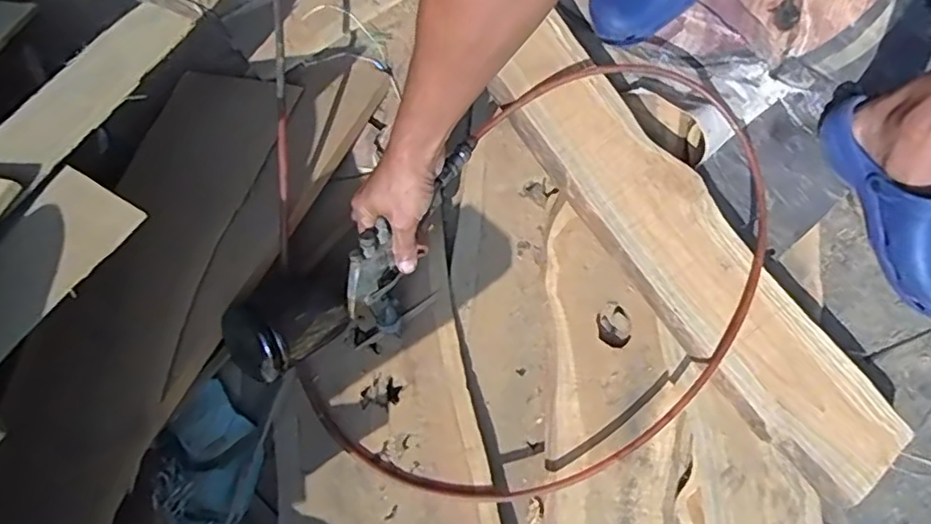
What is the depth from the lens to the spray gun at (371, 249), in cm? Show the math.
Edges: (222, 329), (475, 147)
Real span across the view ≈ 32.5 cm
Apparent span = √((475 − 222)² + (329 − 147)²) = 312 px
Focal length ≈ 610 px
Depth = focal length × real span / apparent span = 610 × 32.5 / 312 = 63.5 cm
